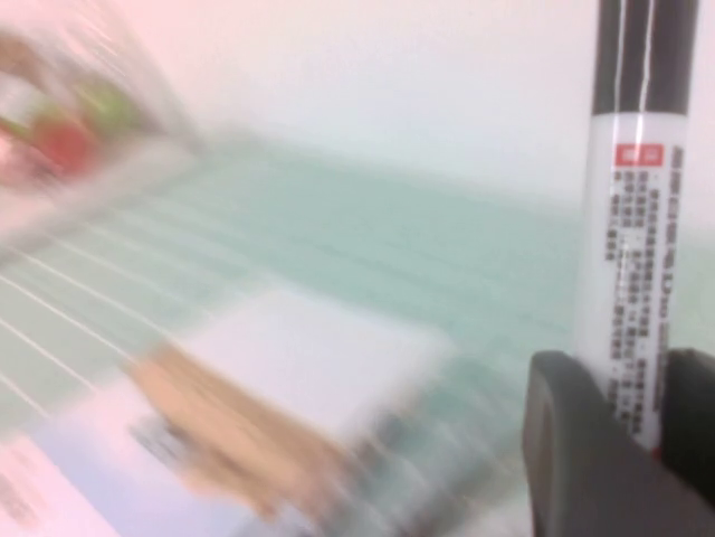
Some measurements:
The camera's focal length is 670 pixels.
what's the real distance the surface at [139, 378] to the surface at [244, 258]
Answer:
About 19.0 cm apart.
am i right that the surface at [103, 124] is further from camera than the surface at [139, 378]
Answer:
yep
quick q: the surface at [244, 258] under 100 cm from the cam?
Answer:
yep
Report the depth value at the surface at [112, 225].
Answer:
Around 77.7 cm.
Compute the depth of the surface at [56, 284] in camera coordinates.
Answer:
Maybe 66.7 cm.
